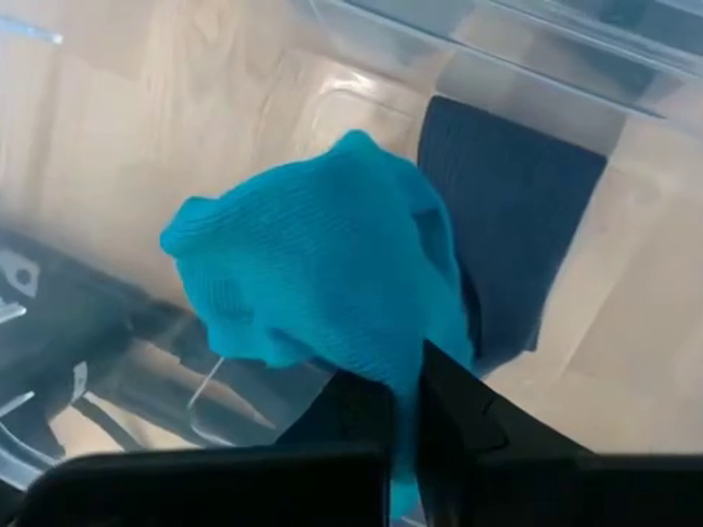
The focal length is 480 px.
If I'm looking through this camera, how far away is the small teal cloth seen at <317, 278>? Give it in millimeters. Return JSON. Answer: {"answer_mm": 89}
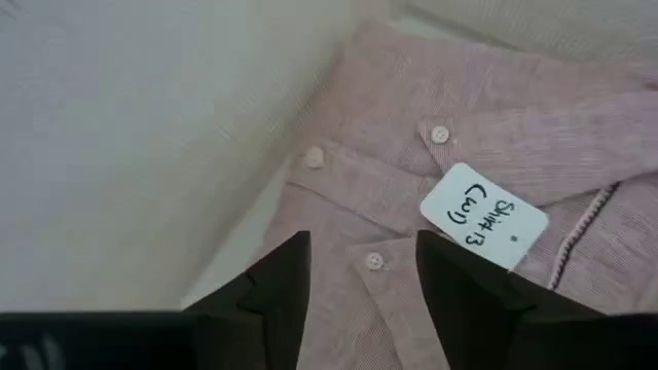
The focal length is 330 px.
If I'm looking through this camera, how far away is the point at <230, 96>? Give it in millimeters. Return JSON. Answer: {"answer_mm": 200}
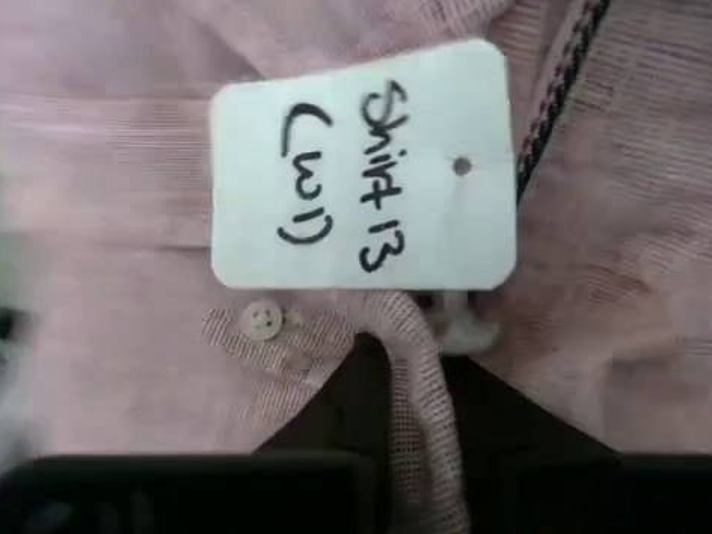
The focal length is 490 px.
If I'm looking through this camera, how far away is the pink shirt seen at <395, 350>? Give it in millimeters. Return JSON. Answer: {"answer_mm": 86}
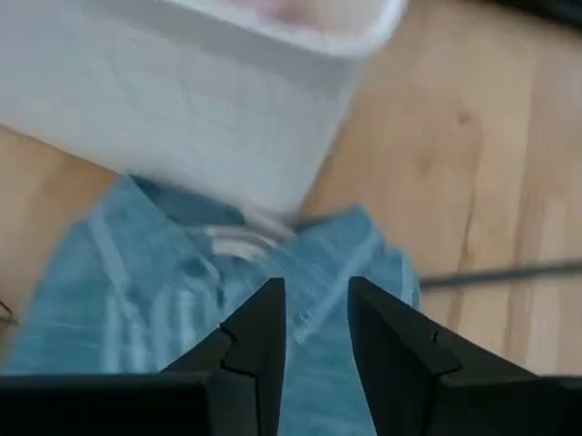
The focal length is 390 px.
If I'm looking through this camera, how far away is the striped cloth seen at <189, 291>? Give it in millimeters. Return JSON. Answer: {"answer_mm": 232}
